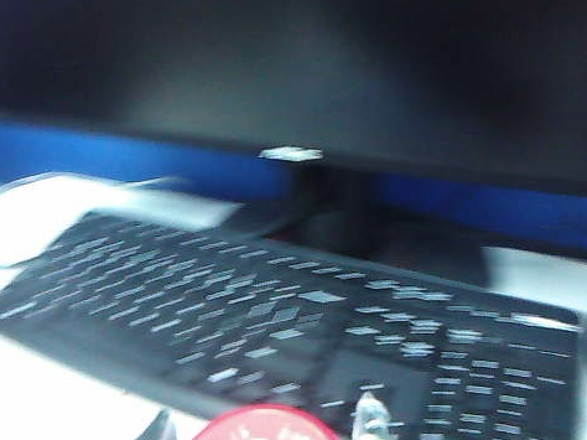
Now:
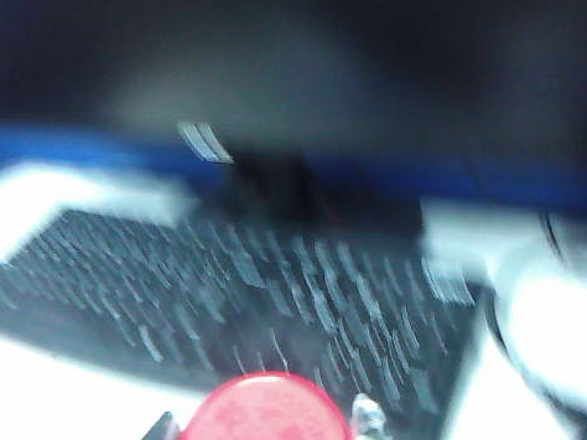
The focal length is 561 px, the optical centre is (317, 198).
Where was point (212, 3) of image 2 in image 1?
[345, 9]
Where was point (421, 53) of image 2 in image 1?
[579, 79]
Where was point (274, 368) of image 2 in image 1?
hidden
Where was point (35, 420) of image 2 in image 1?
out of view
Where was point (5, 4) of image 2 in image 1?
out of view
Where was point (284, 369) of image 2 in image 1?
hidden
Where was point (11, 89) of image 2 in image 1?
[76, 86]
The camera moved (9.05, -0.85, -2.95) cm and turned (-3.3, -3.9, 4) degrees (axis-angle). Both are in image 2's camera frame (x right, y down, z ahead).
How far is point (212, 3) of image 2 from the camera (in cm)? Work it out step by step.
Match in image 1: (345, 9)
Lens distortion: small
Corrected for the turn = (345, 9) rotated by (3.3, 3.9, -4) degrees = (370, -32)
Shift in x = 370 - 212 = 158 px
Pixels from centre = 370 - 317 = 53 px
Depth = (focal length × move right - pixels from centre × move ahead) / shift = (561 × 9.05 - 53 × (-2.95)) / 158 = (5077.05 - (-156.35)) / 158 = 5233.4 / 158 = 33.1 cm
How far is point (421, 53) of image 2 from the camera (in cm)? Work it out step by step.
Match in image 1: (579, 79)
Lens distortion: small
Corrected for the turn = (579, 79) rotated by (3.3, 3.9, -4) degrees = (621, 20)
Shift in x = 621 - 421 = 200 px
Pixels from centre = 621 - 317 = 304 px
Depth = (focal length × move right - pixels from centre × move ahead) / shift = (561 × 9.05 - 304 × (-2.95)) / 200 = (5077.05 - (-896.8)) / 200 = 5973.85 / 200 = 29.9 cm
